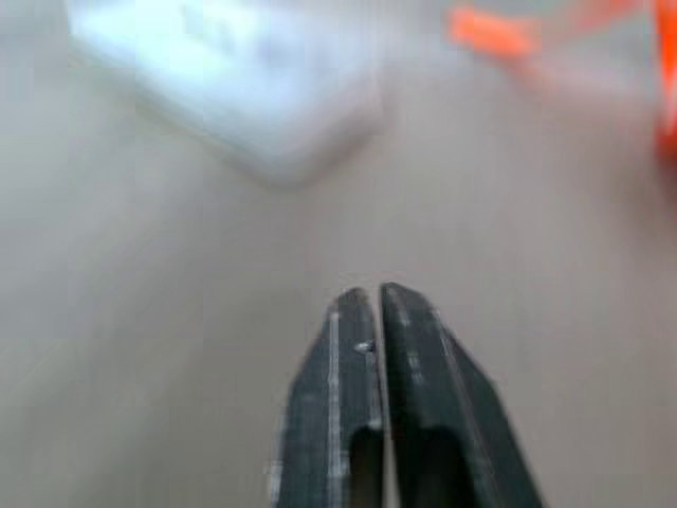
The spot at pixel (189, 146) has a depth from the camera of 19.9 cm.
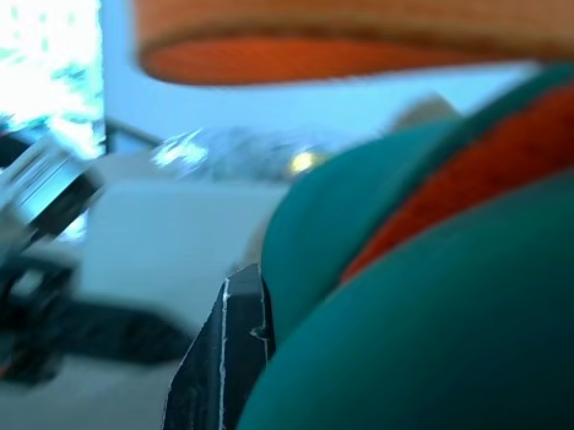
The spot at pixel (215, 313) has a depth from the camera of 7.4 cm.
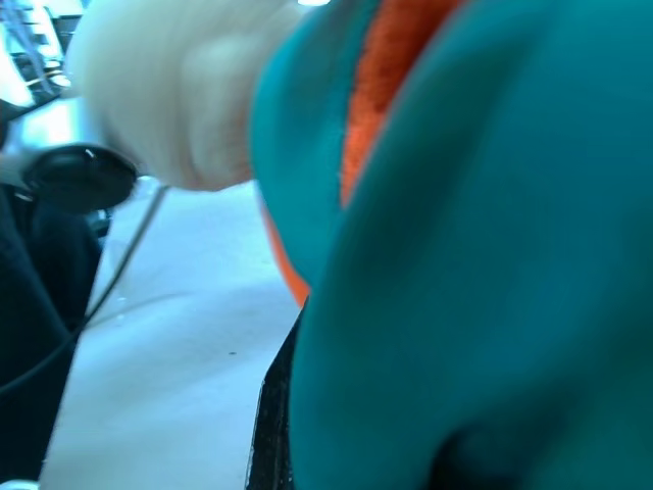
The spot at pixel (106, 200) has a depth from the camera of 24.2 cm.
